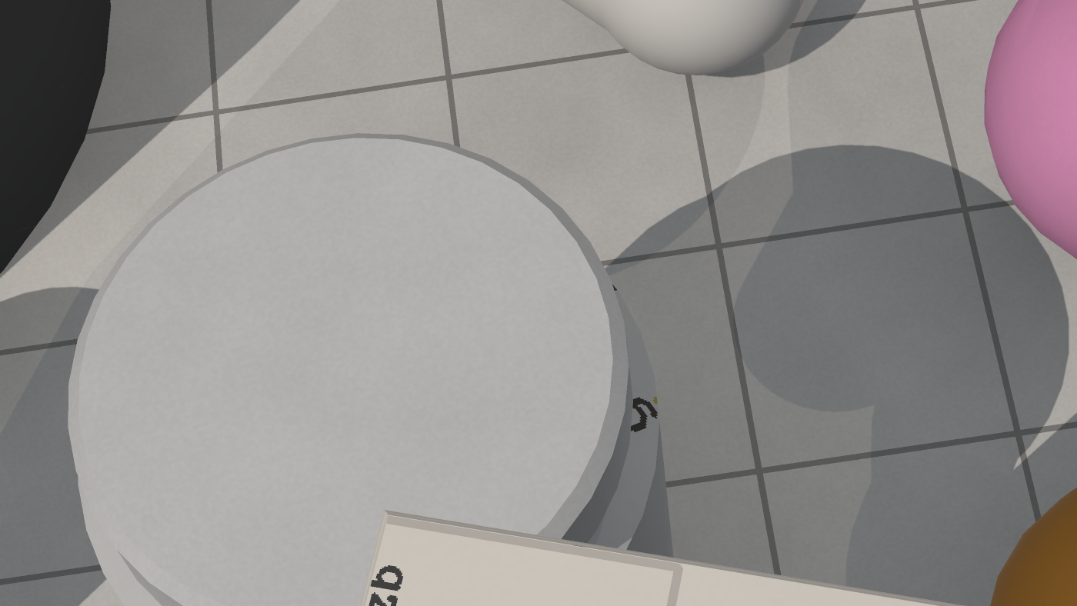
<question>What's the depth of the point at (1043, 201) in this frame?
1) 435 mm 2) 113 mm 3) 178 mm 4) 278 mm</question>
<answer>1) 435 mm</answer>
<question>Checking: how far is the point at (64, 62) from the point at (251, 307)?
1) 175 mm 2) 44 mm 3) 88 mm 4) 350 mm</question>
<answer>1) 175 mm</answer>
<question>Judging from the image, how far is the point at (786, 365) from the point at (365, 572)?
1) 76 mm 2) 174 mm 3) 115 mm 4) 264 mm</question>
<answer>2) 174 mm</answer>
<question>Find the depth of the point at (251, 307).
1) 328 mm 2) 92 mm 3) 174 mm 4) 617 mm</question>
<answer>1) 328 mm</answer>
